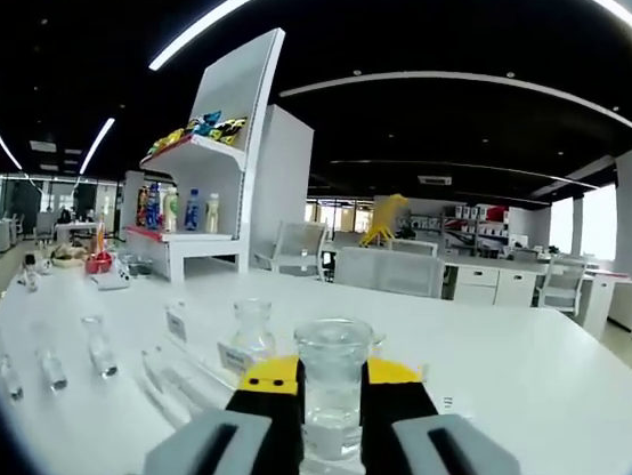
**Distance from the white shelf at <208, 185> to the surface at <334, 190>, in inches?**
Looks like 177.2 inches.

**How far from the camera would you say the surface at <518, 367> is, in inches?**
The surface at <518, 367> sits about 11.3 inches away.

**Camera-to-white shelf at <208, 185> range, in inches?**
Somewhere near 43.5 inches.

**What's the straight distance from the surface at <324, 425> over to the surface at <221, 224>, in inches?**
They're about 41.9 inches apart.

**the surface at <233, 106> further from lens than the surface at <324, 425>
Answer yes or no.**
yes

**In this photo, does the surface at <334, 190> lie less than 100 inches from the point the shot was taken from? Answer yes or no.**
no

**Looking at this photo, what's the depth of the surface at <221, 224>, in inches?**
Depth: 41.4 inches.

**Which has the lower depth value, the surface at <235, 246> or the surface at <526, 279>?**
Pretty sure it's the surface at <235, 246>.

